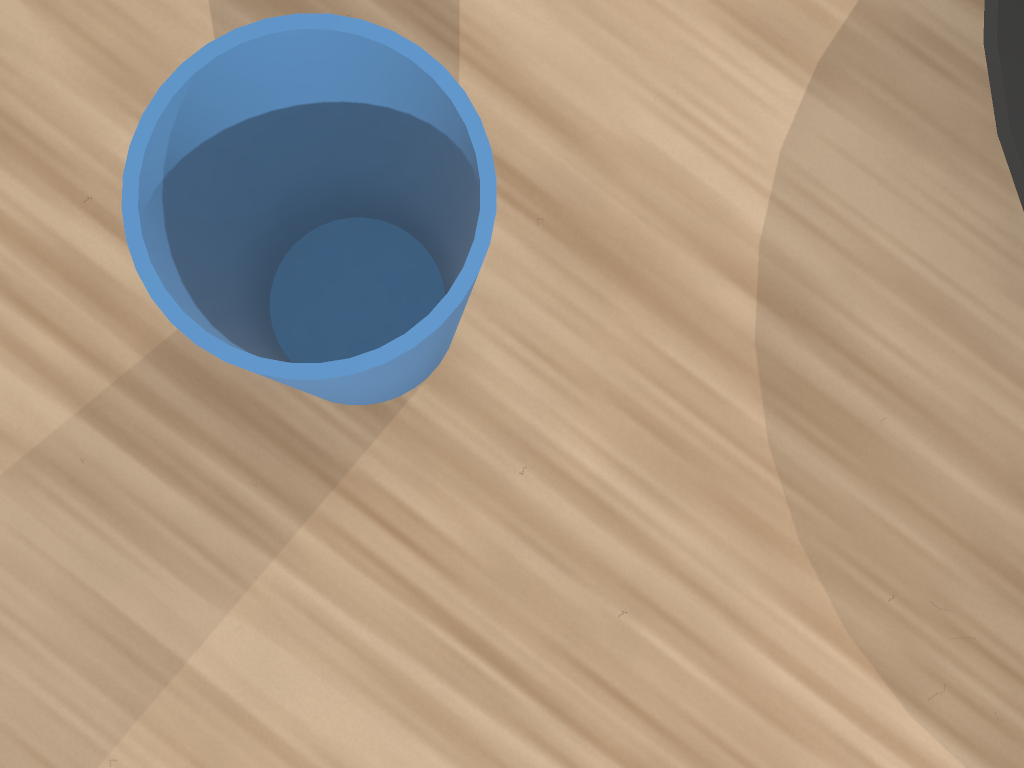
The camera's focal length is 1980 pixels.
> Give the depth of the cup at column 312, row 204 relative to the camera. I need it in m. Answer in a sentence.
The range from the camera to the cup at column 312, row 204 is 0.455m.
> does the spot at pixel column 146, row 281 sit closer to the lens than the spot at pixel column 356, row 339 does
yes
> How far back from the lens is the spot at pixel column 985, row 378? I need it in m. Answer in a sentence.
The camera sees the spot at pixel column 985, row 378 at a depth of 0.470m.
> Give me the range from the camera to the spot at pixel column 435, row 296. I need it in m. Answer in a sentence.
The distance between the camera and the spot at pixel column 435, row 296 comes out to 0.468m.
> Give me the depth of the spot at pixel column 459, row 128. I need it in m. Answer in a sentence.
The estimated depth of the spot at pixel column 459, row 128 from the camera is 0.366m.
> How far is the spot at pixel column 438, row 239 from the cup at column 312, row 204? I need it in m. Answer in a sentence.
Between the spot at pixel column 438, row 239 and the cup at column 312, row 204, the distance is 0.031m.
